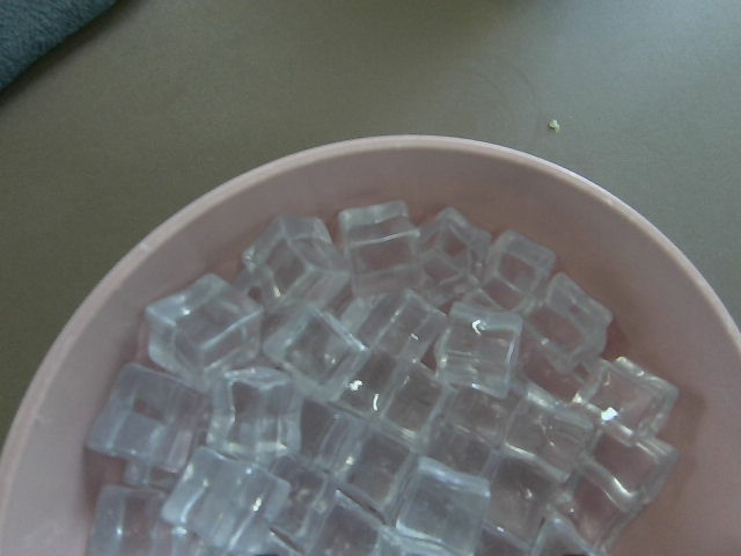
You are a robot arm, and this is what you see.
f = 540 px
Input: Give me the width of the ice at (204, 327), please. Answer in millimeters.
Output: 30 millimeters
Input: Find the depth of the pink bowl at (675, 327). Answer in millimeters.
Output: 163 millimeters
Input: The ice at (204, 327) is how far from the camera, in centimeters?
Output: 14.3 centimeters
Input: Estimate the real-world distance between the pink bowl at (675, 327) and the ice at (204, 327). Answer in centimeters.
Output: 13.9 centimeters
